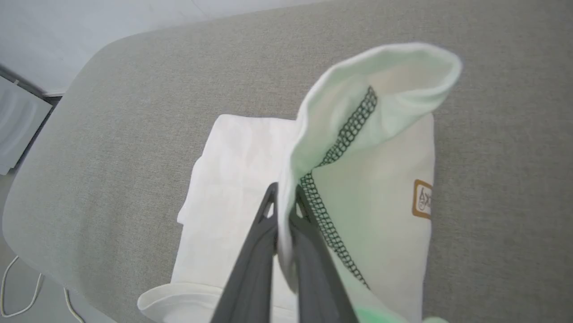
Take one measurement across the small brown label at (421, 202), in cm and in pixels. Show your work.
Real size ≈ 2.4 cm
Endpoints: (421, 217), (423, 181)
Apparent size = sqrt((423 - 421)^2 + (217 - 181)^2) = 36 px
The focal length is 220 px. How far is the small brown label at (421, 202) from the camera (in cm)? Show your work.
Distance = focal length * real size / apparent size = 220 * 2.4 / 36 = 14.7 cm
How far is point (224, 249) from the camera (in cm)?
19.6
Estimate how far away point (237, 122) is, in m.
0.240
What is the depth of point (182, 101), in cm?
28.6
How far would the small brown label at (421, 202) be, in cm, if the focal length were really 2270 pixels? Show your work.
Distance = focal length * real size / apparent size = 2270 * 2.4 / 36 = 151.3 cm
